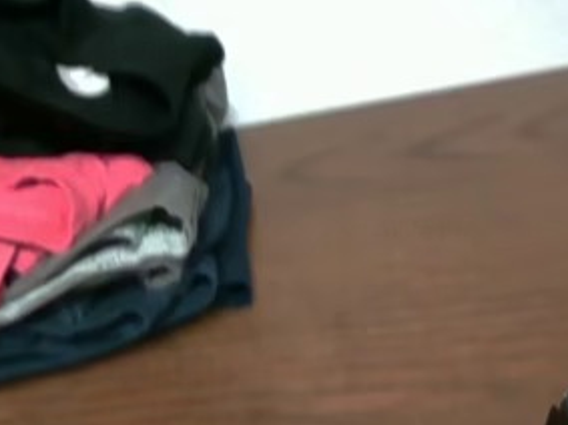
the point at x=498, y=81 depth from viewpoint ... 64 cm
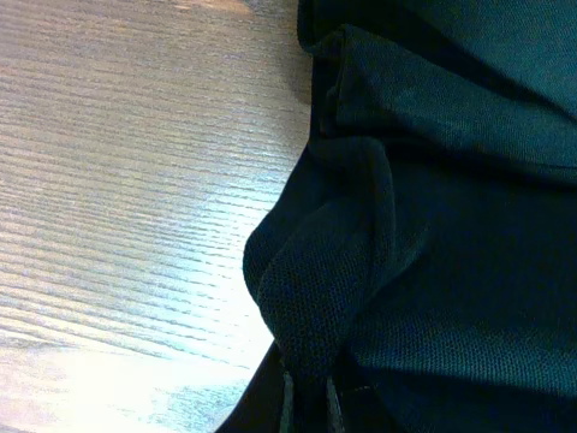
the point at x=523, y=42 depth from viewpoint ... 16 cm
